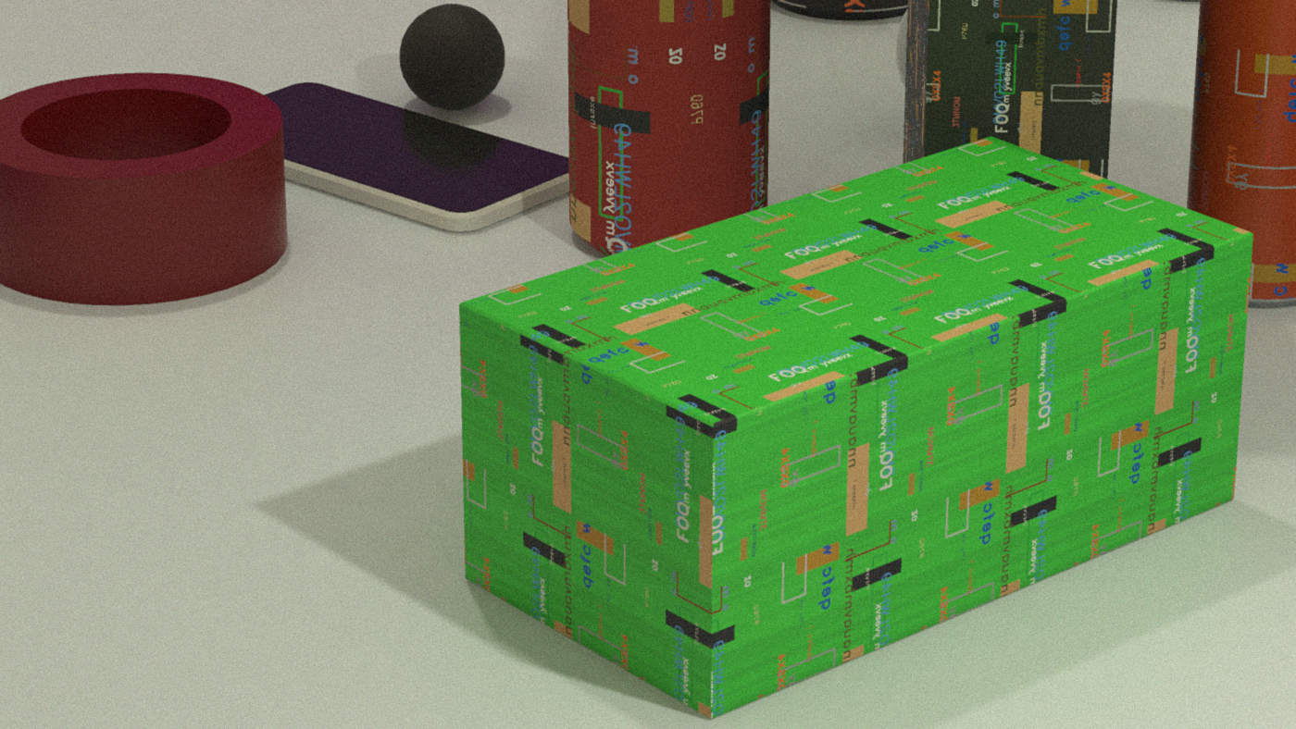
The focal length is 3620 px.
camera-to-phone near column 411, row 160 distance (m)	1.389
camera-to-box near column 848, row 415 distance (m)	1.003
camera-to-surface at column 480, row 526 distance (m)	1.069
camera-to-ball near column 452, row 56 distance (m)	1.440
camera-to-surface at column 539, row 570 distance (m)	1.051
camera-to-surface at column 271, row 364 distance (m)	1.231
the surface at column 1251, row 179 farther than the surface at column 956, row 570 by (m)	0.200
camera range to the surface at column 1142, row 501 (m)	1.103
